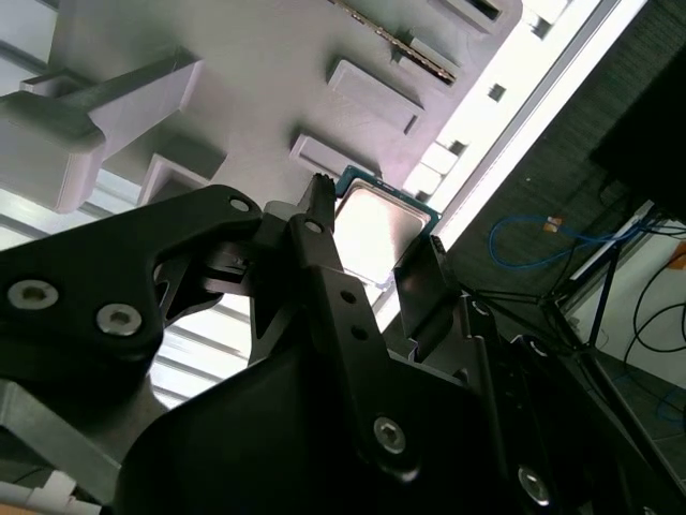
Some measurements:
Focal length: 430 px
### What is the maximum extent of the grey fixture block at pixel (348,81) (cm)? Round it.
roughly 6 centimeters

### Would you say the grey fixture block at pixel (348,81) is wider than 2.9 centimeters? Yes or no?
no

